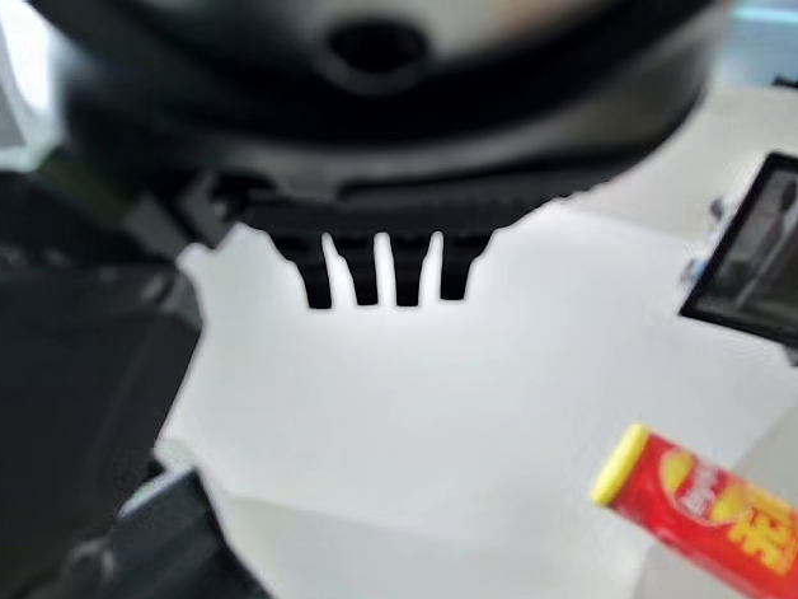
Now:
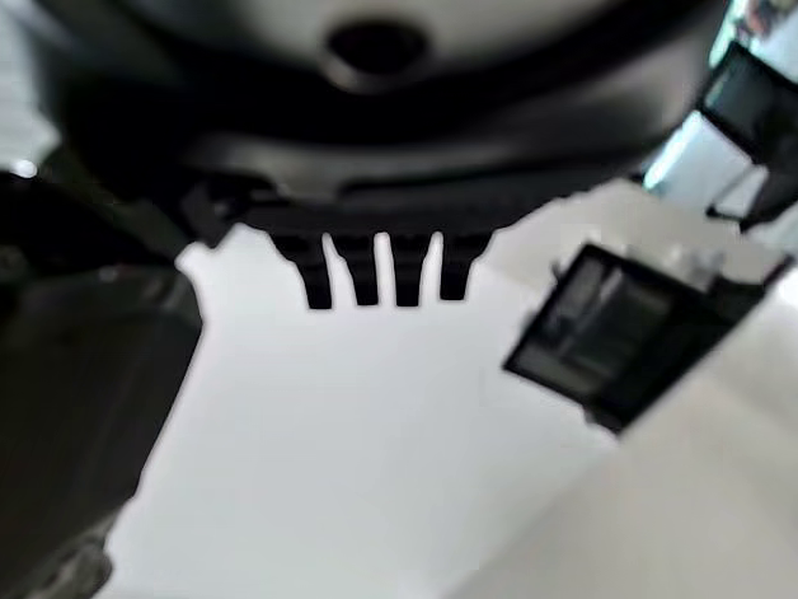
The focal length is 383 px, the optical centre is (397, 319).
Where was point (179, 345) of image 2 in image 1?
on the gripper
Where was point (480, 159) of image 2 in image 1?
on the gripper
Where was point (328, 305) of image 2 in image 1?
on the gripper
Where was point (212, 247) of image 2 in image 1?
on the gripper
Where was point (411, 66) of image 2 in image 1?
on the gripper
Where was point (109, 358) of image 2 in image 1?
on the gripper
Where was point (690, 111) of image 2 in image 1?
on the gripper
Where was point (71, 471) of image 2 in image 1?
on the gripper
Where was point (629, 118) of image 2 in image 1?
on the gripper
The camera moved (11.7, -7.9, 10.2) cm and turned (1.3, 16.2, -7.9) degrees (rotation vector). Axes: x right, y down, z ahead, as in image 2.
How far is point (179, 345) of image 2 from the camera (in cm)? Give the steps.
Same point in image 1: it moves with the camera, so can't triangulate
Depth ≈ 7.2 cm
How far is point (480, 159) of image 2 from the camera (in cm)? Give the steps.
Same point in image 1: it moves with the camera, so can't triangulate
Depth ≈ 5.5 cm
